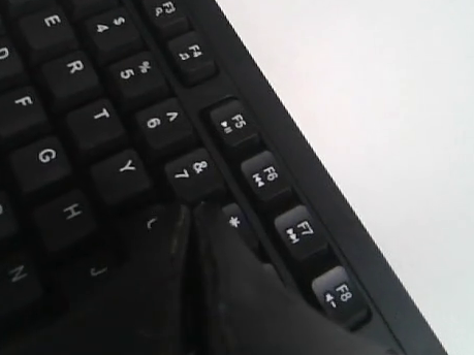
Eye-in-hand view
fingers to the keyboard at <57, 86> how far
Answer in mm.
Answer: 71 mm
